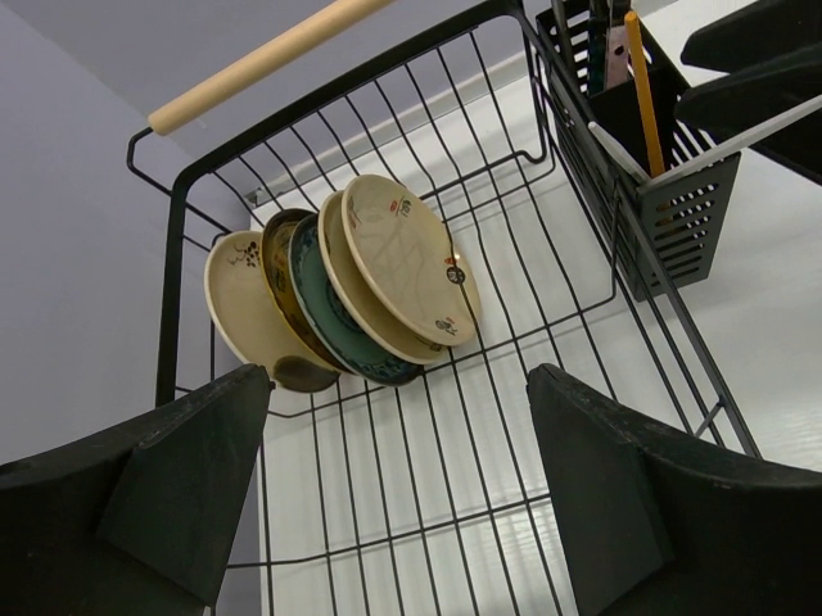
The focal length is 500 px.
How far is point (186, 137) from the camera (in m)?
0.569
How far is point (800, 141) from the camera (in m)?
0.193
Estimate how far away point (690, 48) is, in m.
0.220
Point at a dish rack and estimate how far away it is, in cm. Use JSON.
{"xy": [406, 497], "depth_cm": 39.2}
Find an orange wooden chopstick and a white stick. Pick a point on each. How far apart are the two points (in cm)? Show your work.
Orange wooden chopstick: at (644, 90), depth ~ 24.5 cm
White stick: at (612, 146), depth ~ 24.3 cm
Offset across the image ~ 3.3 cm
Depth offset = 24.5 - 24.3 = 0.2 cm
Straight-line distance = sqrt(offset across the image**2 + depth offset**2) = sqrt(3.3**2 + 0.2**2) = 3.3 cm
